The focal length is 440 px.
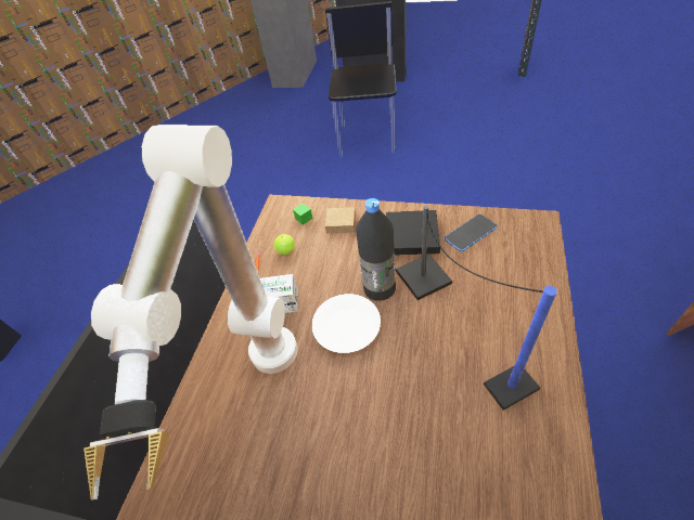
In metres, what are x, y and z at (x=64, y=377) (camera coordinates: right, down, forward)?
(-0.648, 0.270, 1.002)

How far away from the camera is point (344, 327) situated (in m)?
1.12

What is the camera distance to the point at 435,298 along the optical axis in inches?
45.33

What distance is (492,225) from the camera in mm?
1286

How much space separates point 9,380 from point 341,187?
213.3 cm

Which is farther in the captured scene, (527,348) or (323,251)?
(323,251)

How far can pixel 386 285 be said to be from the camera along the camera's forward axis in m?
1.12

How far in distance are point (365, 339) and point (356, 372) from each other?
84 millimetres

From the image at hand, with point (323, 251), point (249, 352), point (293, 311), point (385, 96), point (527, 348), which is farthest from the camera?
point (385, 96)

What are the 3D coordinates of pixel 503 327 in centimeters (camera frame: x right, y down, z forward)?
(38.5, 16.7, 107.4)

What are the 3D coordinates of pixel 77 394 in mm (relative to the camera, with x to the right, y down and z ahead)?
(-644, 323, 1044)

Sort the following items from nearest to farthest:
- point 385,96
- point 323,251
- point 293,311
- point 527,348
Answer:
point 527,348 < point 293,311 < point 323,251 < point 385,96

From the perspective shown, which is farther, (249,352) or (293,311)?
(293,311)

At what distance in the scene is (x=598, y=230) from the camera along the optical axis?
2453 mm

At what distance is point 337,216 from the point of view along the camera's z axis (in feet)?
4.43

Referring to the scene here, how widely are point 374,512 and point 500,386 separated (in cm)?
37.4

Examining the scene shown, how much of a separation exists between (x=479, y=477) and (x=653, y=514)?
1197 mm

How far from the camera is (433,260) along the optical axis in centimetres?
121.6

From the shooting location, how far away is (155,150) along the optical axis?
630mm

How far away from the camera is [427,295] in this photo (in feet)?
3.79

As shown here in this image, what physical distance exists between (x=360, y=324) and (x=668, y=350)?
1654 millimetres

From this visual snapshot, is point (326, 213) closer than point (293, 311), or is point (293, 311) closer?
point (293, 311)

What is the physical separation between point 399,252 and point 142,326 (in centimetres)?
76.5
